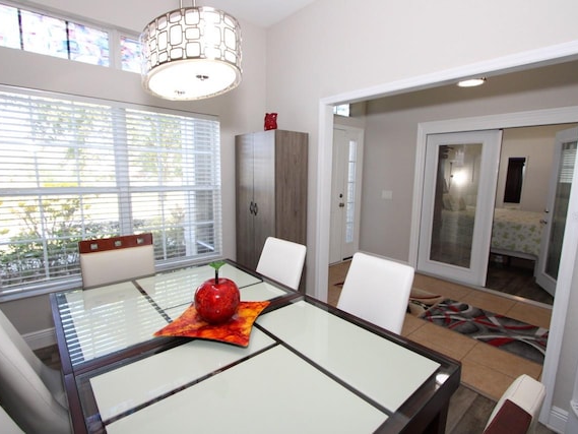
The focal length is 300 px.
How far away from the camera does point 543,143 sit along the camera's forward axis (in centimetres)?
584

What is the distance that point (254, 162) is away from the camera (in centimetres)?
314

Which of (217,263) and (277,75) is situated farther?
(277,75)

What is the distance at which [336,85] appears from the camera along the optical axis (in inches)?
111

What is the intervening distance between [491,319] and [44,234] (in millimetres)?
4240

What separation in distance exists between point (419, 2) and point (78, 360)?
2.93m

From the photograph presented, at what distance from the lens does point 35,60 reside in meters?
2.36

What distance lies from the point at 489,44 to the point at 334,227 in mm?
3131

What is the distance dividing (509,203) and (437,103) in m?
3.93

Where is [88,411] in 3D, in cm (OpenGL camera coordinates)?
(-58, -56, -88)

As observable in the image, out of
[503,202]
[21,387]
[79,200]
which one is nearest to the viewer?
[21,387]

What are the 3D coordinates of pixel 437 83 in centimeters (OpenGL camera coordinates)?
(109, 97, -215)

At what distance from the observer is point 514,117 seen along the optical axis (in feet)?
10.6

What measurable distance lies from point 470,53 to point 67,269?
11.9ft

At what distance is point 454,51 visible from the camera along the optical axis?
201 cm

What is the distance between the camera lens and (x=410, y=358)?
1.13 metres

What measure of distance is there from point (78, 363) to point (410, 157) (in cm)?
426

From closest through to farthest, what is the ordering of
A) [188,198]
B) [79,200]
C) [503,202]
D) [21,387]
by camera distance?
[21,387] < [79,200] < [188,198] < [503,202]

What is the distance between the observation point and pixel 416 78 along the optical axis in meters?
2.20

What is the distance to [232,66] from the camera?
1.26 meters

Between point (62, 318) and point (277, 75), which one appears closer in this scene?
point (62, 318)

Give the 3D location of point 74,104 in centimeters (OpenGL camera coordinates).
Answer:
(-182, 96, -256)

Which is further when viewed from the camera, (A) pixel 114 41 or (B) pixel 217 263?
(A) pixel 114 41
